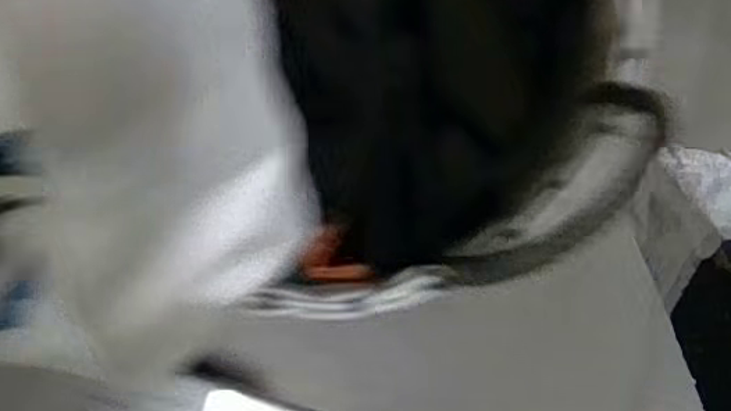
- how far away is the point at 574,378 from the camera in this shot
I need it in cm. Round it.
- About 83 centimeters
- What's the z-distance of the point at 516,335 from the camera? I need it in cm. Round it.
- About 82 centimeters
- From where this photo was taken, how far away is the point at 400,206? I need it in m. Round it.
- About 0.49 meters
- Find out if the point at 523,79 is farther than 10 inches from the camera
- Yes
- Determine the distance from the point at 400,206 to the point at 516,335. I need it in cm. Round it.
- About 37 centimeters
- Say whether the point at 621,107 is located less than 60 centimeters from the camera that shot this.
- Yes
